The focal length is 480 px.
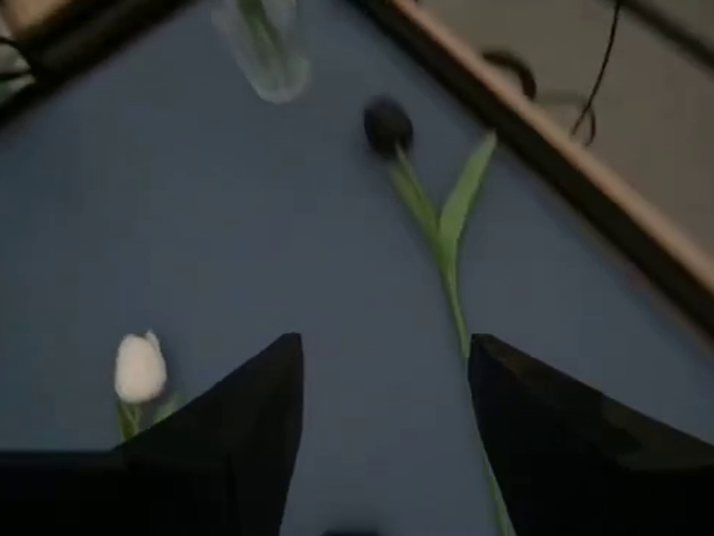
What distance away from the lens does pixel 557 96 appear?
1380 millimetres

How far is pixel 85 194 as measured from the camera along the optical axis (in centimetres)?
41.2

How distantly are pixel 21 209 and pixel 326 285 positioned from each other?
288mm

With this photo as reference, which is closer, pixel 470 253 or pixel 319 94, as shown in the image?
pixel 470 253

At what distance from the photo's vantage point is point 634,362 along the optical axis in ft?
1.014

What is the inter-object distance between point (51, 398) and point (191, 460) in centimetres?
37.6

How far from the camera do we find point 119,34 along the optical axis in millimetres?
463

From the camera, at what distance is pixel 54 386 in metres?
0.355

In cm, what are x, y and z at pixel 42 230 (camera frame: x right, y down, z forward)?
(-27.0, -3.3, 40.5)

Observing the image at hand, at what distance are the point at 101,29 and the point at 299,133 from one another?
0.242m

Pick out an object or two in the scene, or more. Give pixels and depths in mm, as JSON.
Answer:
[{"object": "dark tulip", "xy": [384, 122], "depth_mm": 364}]

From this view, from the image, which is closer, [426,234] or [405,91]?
[426,234]

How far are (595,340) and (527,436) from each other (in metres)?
0.270

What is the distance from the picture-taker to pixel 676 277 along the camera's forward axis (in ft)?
1.034

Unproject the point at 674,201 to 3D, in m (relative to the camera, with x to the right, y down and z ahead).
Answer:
(0.803, -0.168, 1.236)

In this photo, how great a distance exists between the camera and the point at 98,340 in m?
0.363

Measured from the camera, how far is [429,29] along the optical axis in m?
0.404

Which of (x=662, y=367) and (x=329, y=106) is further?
(x=329, y=106)
